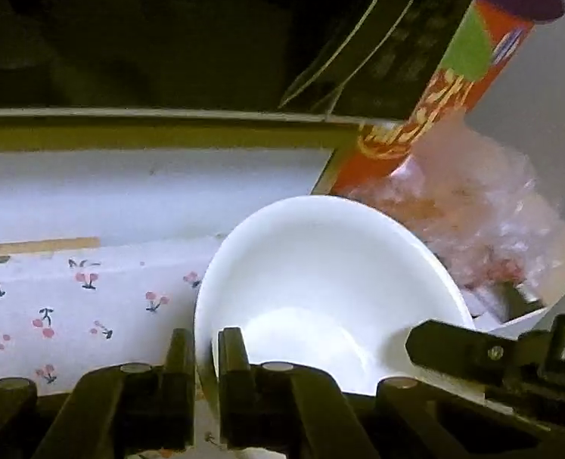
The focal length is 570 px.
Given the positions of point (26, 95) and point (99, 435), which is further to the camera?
point (26, 95)

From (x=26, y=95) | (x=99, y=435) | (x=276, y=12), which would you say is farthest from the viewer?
(x=276, y=12)

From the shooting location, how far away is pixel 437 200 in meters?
0.566

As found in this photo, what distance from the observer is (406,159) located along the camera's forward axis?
598 mm

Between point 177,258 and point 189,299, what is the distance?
1.31 inches

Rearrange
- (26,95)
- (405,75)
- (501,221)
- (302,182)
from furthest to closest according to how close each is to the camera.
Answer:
(501,221) > (302,182) > (405,75) > (26,95)

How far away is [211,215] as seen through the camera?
397mm

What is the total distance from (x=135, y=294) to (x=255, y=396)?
0.234 metres

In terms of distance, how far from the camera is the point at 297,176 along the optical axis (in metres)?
0.422

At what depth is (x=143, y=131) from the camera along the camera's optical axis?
315 millimetres

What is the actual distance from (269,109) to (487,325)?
41.1 centimetres

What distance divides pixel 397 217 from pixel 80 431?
525 mm

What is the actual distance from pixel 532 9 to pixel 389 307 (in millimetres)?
257

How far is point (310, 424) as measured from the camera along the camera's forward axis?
8.3cm

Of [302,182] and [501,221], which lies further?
[501,221]

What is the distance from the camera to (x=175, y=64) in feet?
0.772

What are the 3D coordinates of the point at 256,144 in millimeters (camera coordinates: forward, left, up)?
(370, 17, 56)

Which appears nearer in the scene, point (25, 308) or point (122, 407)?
point (122, 407)

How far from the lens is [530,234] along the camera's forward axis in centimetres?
54.4

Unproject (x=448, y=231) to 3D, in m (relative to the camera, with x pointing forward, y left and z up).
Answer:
(0.551, -0.168, -0.002)

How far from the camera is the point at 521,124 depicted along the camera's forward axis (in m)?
0.659

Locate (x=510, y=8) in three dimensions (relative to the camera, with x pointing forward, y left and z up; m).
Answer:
(0.357, -0.167, 0.154)

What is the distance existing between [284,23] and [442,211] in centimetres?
36.3
